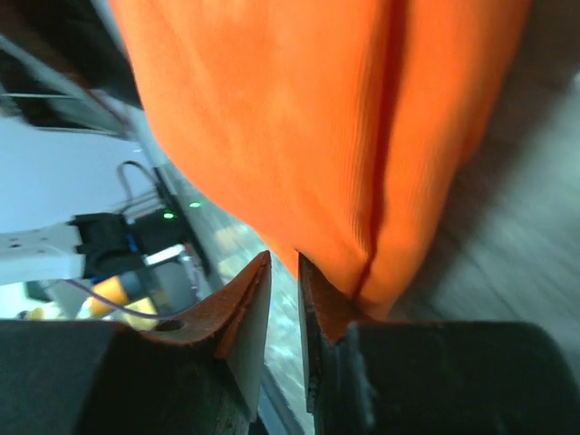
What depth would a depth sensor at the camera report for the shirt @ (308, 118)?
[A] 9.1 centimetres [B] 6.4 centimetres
[A]
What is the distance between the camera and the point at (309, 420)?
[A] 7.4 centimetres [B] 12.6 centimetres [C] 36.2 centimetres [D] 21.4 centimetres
[A]
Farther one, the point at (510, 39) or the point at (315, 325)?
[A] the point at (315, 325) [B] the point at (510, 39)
[A]
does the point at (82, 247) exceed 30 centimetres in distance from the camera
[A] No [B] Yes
[B]
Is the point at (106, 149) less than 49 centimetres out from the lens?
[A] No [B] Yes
[A]
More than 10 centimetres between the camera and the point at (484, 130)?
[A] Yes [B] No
[B]
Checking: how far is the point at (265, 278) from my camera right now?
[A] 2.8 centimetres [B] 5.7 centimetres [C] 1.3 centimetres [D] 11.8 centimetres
[D]
